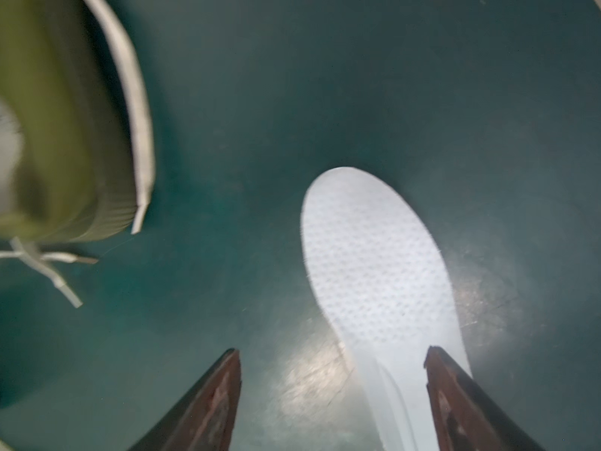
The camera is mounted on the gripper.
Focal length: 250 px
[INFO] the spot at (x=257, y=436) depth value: 21.1 cm
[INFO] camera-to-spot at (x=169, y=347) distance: 22.4 cm
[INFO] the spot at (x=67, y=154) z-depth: 16.1 cm
